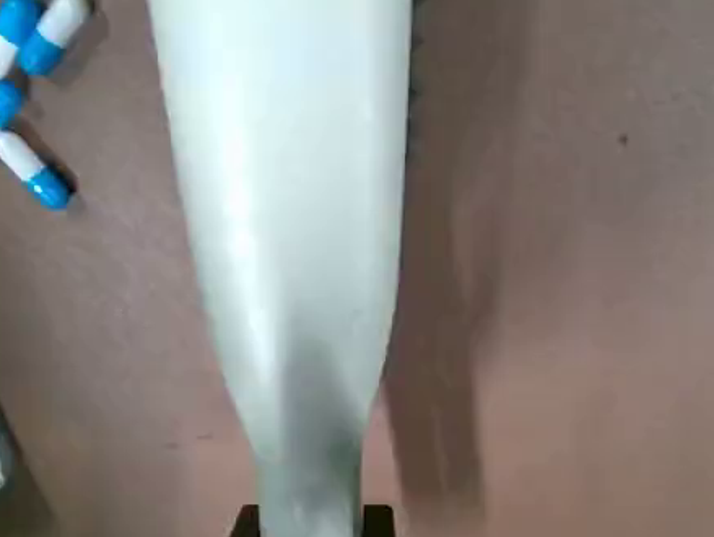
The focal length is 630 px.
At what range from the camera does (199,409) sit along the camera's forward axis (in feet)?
0.641

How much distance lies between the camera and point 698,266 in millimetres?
179

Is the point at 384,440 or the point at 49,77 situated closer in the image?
the point at 49,77

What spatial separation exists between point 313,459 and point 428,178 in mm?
78

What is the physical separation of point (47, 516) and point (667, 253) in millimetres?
220

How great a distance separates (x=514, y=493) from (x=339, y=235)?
15.0 cm

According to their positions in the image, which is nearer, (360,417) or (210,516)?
(360,417)

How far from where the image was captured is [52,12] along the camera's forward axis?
0.139m

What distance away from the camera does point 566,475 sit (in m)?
0.216

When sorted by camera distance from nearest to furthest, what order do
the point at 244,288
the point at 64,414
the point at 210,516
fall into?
the point at 244,288 → the point at 64,414 → the point at 210,516

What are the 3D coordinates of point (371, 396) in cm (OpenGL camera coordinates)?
(0.3, -2.6, -12.8)

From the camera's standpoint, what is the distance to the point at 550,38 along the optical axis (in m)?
0.149

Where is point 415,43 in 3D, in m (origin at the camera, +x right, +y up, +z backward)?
(0.013, 0.051, -0.147)

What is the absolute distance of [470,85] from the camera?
0.503ft

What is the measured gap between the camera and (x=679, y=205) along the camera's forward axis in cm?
17.0

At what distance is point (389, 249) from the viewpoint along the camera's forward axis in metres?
0.120

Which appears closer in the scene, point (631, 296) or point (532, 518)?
point (631, 296)

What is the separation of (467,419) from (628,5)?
12.4 centimetres

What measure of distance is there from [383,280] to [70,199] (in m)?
0.091

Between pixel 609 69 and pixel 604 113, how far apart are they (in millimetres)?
10

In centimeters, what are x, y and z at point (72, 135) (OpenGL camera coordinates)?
(-6.9, 3.2, -15.5)

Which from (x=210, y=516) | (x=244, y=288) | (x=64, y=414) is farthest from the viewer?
(x=210, y=516)

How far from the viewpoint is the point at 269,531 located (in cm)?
13.0
